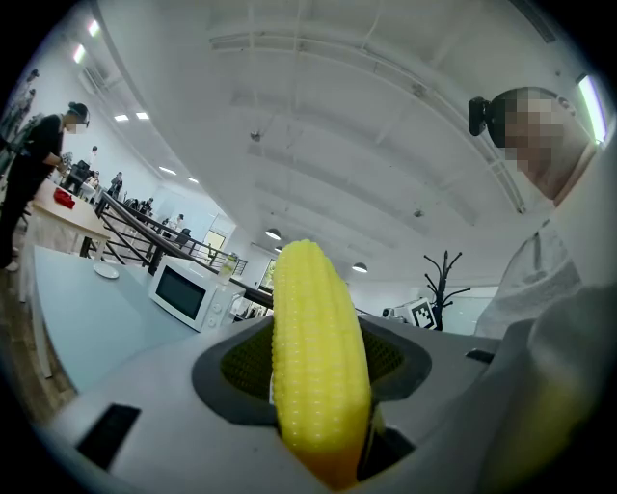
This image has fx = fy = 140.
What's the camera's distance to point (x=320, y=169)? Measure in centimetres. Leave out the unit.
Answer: 298.1
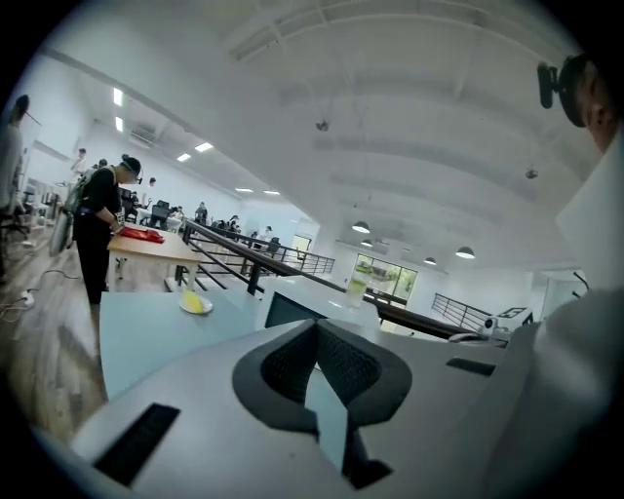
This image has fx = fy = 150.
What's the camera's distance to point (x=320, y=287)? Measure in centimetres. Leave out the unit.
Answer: 70.1
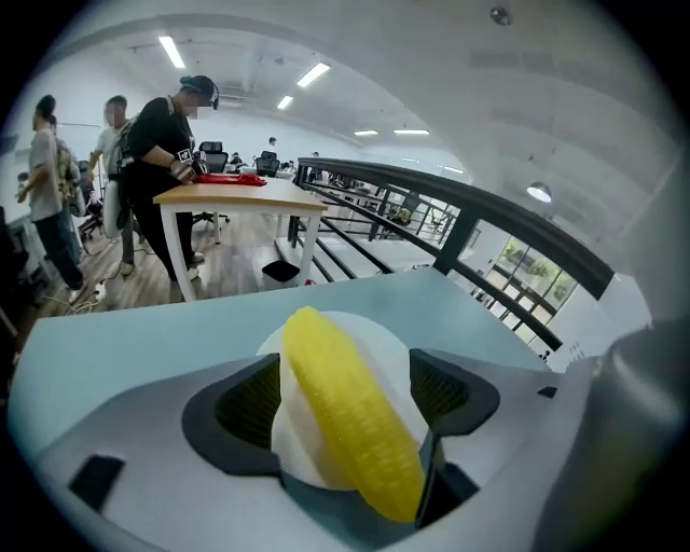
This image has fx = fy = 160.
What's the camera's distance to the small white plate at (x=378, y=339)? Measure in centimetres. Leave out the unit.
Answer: 17.3
